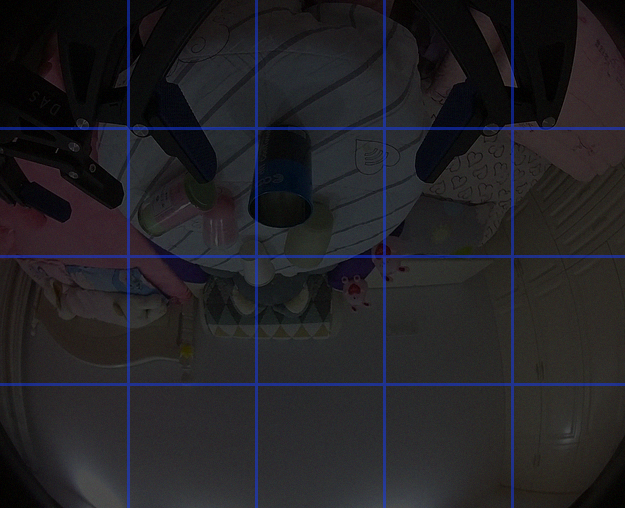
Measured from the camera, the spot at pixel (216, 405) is 103.0cm away.
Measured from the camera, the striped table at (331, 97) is 22.5cm away.
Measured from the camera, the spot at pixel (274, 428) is 102.4cm away.
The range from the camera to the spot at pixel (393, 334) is 140.3cm.
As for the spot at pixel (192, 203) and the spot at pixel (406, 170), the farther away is the spot at pixel (406, 170).
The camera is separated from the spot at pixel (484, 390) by 125.3cm.
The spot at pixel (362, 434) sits 106.5cm from the camera.
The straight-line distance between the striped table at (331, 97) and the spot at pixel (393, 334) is 144.6cm.
